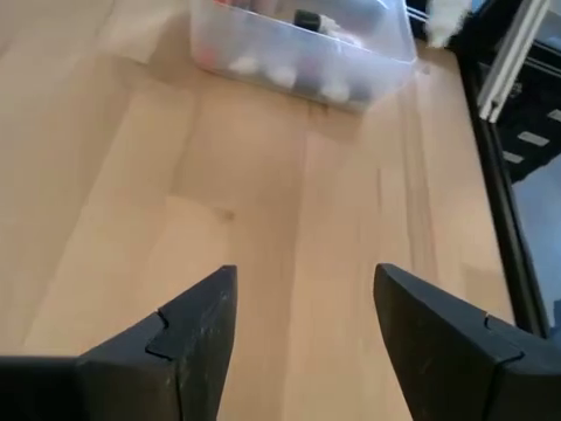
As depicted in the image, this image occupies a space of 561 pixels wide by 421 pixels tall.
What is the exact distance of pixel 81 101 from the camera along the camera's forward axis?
264 mm

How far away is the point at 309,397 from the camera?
0.225 metres

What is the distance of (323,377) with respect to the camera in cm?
23.4

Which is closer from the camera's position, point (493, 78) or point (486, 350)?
point (486, 350)

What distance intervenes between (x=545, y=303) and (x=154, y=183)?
0.319m

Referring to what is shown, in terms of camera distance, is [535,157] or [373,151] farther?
[535,157]

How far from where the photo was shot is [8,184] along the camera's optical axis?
0.222 meters

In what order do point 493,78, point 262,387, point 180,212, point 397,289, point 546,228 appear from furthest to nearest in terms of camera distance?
point 546,228
point 493,78
point 180,212
point 262,387
point 397,289

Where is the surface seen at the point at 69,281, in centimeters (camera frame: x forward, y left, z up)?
(21.1, 12.2, -4.1)

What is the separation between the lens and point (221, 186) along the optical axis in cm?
27.2

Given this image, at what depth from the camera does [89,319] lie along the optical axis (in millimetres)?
205

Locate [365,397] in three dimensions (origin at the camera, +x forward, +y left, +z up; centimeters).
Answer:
(23.6, -5.2, -11.6)

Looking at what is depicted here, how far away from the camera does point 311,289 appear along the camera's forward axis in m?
0.260

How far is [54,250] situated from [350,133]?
0.828ft

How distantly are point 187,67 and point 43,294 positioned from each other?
0.682 ft

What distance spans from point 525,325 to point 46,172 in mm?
363

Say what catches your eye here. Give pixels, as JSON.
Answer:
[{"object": "clear tub", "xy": [374, 63]}]

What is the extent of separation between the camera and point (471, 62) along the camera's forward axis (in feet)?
1.534
